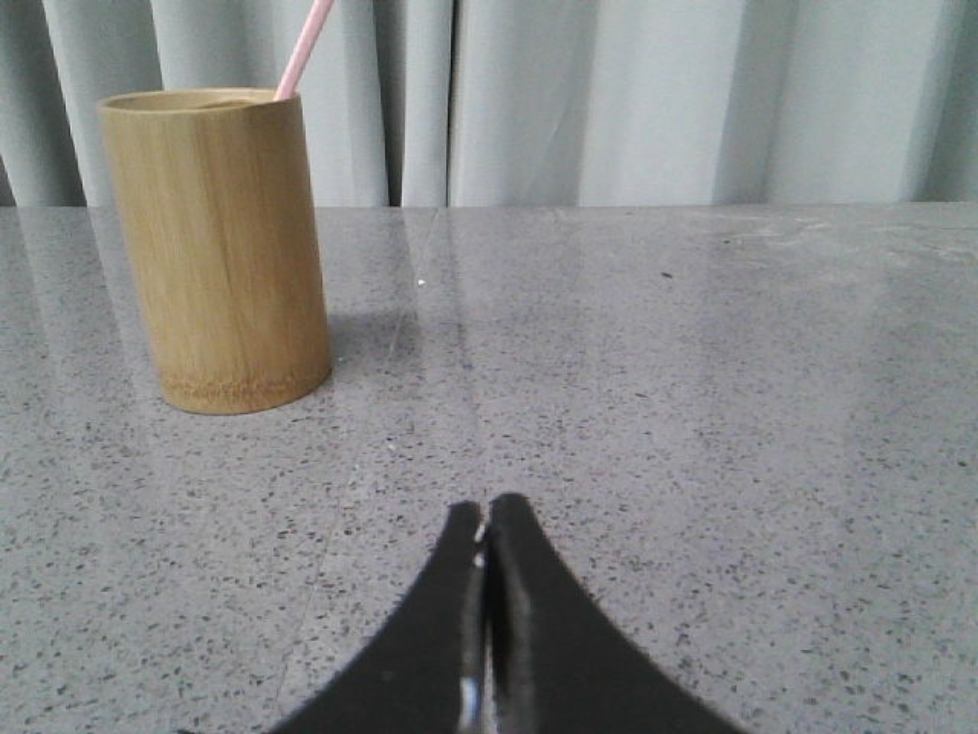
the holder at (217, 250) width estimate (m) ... 0.08
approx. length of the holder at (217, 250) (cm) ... 15
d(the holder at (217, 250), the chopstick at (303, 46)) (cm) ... 9
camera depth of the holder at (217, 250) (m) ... 0.30
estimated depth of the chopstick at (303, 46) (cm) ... 31
